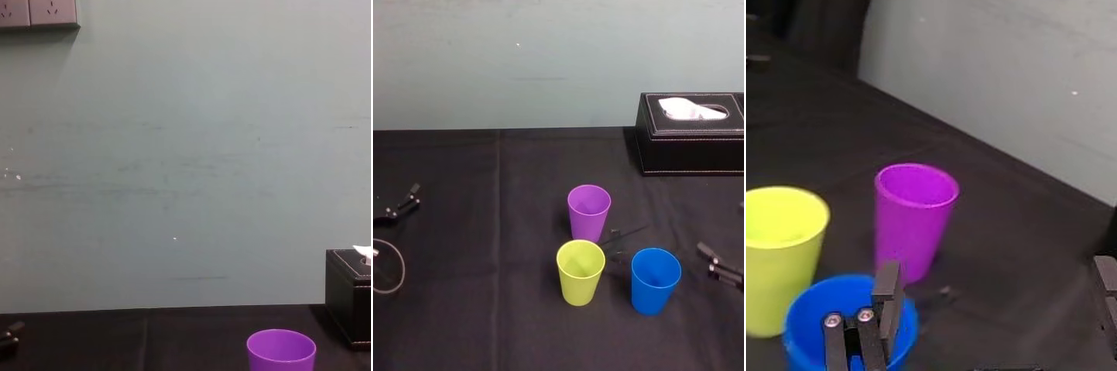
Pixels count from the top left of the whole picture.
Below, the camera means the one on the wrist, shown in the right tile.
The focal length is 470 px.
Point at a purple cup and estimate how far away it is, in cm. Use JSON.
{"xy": [912, 214], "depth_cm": 34.0}
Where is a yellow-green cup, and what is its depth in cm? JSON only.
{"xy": [773, 250], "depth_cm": 26.5}
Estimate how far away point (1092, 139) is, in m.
0.843
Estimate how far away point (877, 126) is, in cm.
64.8
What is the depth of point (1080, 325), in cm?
37.5
